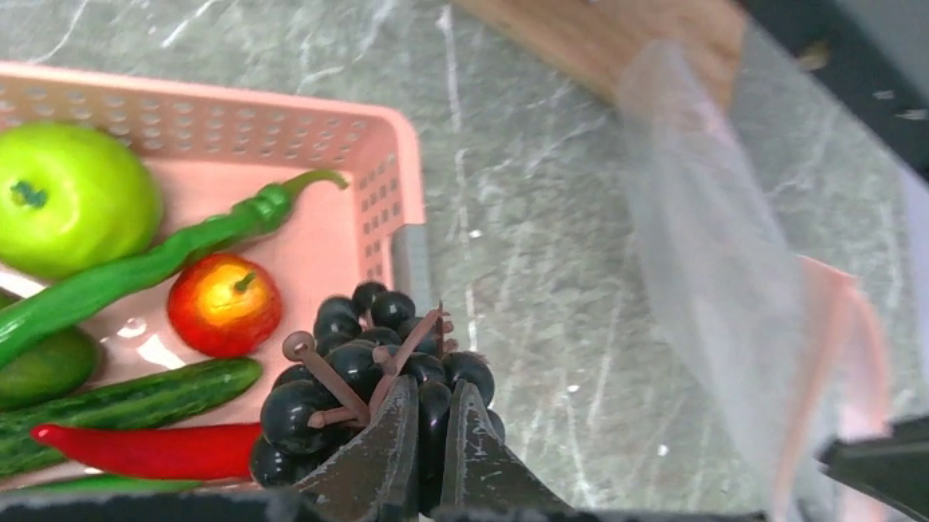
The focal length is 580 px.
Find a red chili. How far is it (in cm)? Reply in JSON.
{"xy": [167, 454], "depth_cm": 28.1}
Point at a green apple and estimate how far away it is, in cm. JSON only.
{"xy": [58, 193], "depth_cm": 25.1}
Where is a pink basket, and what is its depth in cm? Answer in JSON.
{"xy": [222, 141], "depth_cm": 31.8}
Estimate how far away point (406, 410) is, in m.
0.116
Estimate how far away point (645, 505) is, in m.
0.477
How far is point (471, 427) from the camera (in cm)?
10.7
